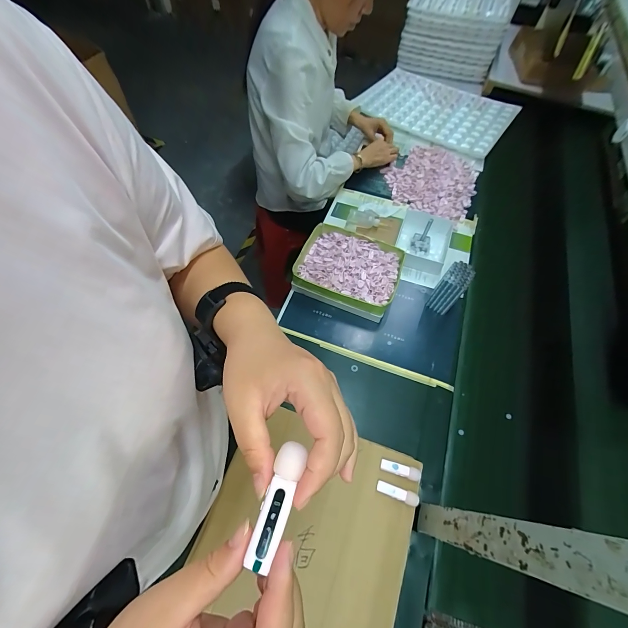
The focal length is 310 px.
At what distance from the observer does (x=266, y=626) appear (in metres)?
0.14

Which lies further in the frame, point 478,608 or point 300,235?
point 300,235

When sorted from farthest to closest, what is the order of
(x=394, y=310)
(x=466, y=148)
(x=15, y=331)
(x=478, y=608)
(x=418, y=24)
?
(x=418, y=24)
(x=466, y=148)
(x=394, y=310)
(x=478, y=608)
(x=15, y=331)

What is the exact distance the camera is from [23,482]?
15.7 cm

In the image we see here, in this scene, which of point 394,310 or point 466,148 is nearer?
point 394,310

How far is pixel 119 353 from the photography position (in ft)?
0.65

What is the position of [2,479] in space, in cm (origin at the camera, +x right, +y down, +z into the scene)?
(-15.2, 8.1, 15.0)

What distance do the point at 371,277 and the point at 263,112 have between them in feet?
1.76

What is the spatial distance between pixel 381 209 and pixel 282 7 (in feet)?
1.71

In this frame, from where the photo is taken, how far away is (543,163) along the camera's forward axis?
2.849ft

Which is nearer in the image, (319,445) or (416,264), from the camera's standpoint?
(319,445)

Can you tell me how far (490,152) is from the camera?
97.0cm

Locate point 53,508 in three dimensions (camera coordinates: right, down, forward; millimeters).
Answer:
(-143, 107, 169)

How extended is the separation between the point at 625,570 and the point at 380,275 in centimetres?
57.3

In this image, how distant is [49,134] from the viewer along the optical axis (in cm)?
16.3

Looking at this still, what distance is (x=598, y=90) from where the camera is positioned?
0.96 m

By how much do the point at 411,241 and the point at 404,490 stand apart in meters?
0.57

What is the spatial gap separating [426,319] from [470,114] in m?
0.83

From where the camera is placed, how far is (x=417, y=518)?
490 mm

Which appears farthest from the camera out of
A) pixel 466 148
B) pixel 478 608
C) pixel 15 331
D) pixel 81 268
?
pixel 466 148

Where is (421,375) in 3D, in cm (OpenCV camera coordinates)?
(22.7, 13.0, 64.6)

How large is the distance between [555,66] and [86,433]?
145.8 cm

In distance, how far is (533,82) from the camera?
1.02 meters
